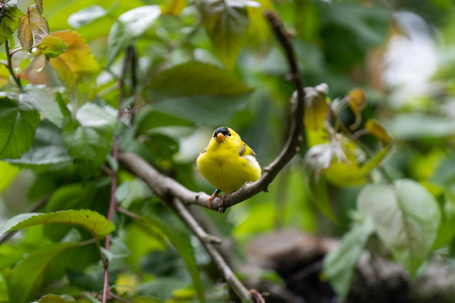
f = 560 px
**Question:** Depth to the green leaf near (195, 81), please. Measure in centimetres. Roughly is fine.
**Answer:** Around 60 centimetres

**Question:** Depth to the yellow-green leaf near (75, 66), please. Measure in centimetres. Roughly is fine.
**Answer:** Around 48 centimetres

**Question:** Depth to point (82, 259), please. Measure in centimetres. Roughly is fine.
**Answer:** Around 56 centimetres

